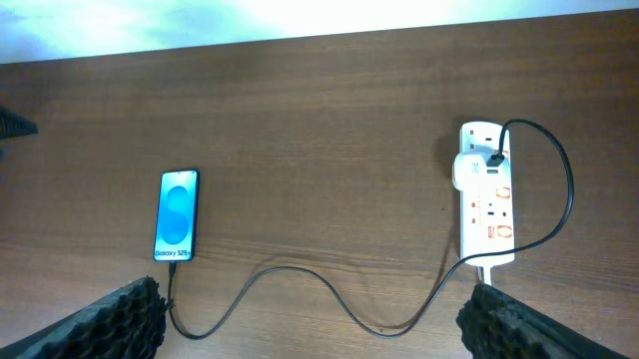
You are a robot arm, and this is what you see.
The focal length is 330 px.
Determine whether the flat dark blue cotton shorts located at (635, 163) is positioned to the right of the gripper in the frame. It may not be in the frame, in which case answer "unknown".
unknown
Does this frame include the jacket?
no
Could you estimate how far the socket located at (487, 194) is from the fingertips of the gripper in millimetres? Tell me briefly. It may not be in the frame, in which case answer "unknown".
Around 429 millimeters, I'd say.
